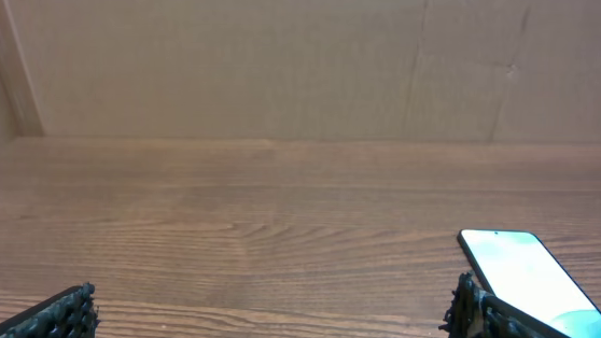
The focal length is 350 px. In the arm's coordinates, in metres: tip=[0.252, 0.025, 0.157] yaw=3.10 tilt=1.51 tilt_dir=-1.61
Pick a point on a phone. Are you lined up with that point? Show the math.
Phone: pixel (518, 269)
Where the gripper would land, going straight down: below the picture
Error right in the picture ≈ 0.234 m
Error up in the picture ≈ 0.174 m
Picture right, in the arm's axes = (cos(yaw), sin(yaw)) = (cos(3.10), sin(3.10)) = (-0.999, 0.042)
Picture up, in the arm's axes = (-sin(yaw), cos(yaw)) = (-0.042, -0.999)
Move = error right · picture right + error up · picture up = 0.234 · (-0.999, 0.042) + 0.174 · (-0.042, -0.999) = (-0.241, -0.164) m
New position = tip + move = (0.252, 0.025) + (-0.241, -0.164) = (0.011, -0.139) m
Length of the move = √((-0.241)² + (-0.164)²) = 0.292 m
Lined up (within 0.02 m)? 0.292 ≥ 0.02, so no
